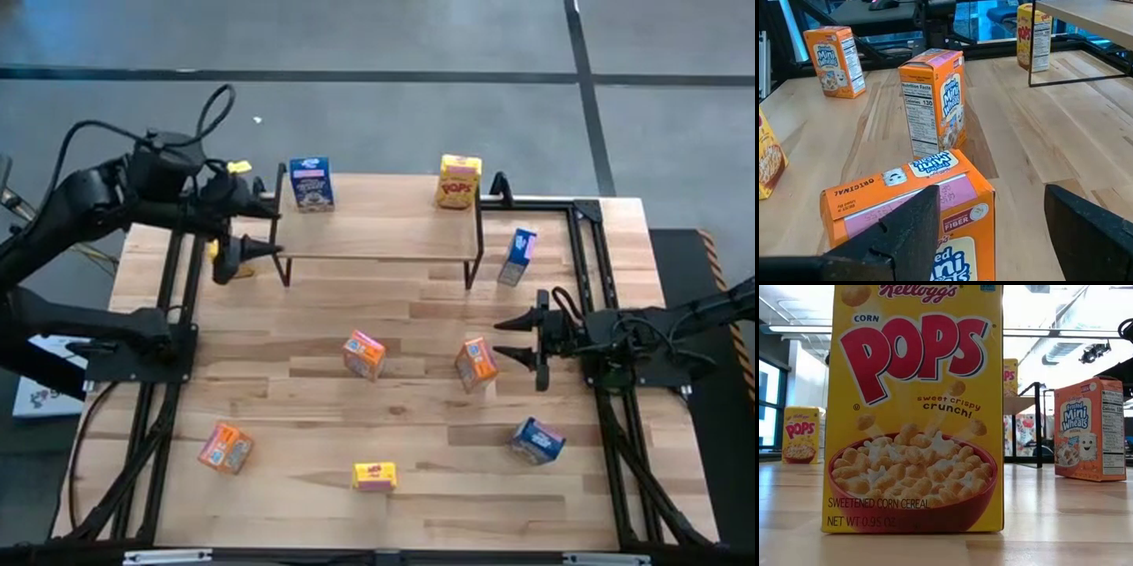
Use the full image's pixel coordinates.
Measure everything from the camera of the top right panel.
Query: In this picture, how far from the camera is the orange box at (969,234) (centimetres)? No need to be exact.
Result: 13 centimetres
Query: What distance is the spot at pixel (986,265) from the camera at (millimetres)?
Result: 152 millimetres
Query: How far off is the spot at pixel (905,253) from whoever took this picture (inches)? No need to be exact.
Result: 3 inches
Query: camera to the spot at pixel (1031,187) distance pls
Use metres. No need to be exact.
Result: 0.30 metres
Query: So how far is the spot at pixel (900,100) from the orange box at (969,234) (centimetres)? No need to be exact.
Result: 43 centimetres
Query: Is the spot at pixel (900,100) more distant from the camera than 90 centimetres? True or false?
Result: false
